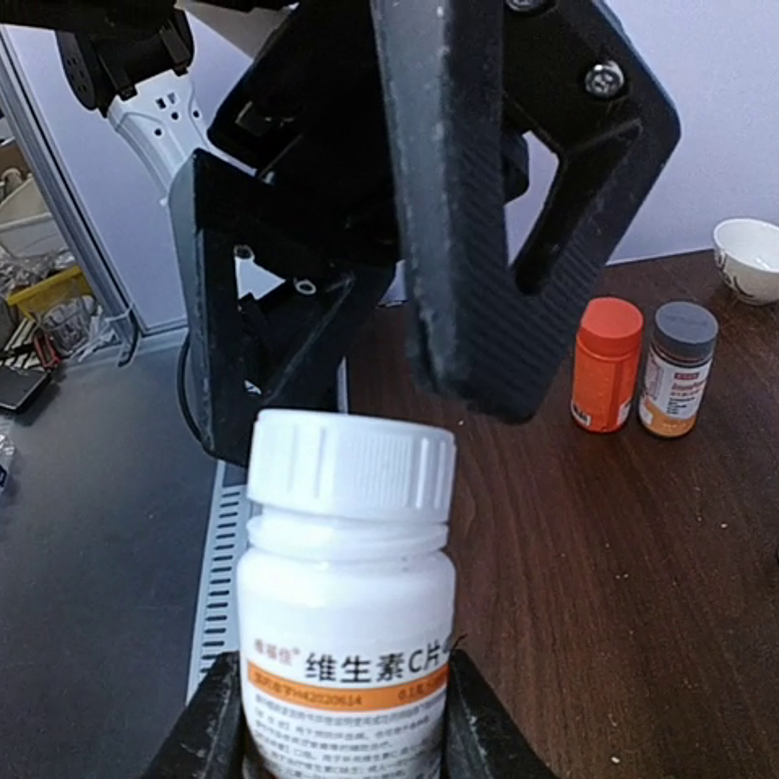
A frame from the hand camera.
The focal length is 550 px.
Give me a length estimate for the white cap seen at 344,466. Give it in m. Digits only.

0.027

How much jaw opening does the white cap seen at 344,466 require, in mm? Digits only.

12

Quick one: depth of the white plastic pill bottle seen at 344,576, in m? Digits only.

0.065

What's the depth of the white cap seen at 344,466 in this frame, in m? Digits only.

0.067

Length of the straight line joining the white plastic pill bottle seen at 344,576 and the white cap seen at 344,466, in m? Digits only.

0.014

